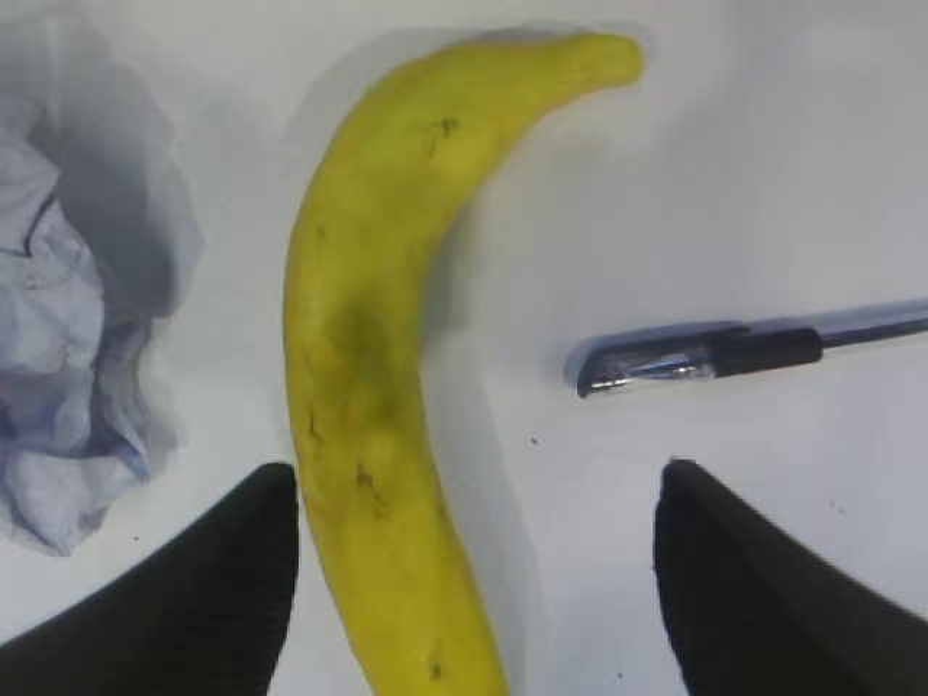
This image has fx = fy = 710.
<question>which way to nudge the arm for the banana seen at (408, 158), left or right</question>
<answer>Left, that's it.</answer>
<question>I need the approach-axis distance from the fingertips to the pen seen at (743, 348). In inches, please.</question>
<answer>About 3.0 in along the axis.</answer>
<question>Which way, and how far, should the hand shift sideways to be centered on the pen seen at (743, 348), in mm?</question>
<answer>72 mm right, roughly.</answer>
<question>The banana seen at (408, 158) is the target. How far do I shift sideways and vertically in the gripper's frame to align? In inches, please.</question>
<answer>Move 0.6 in left and 2.0 in up.</answer>
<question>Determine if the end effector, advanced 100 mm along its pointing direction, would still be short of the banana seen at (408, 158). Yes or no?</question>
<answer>no</answer>
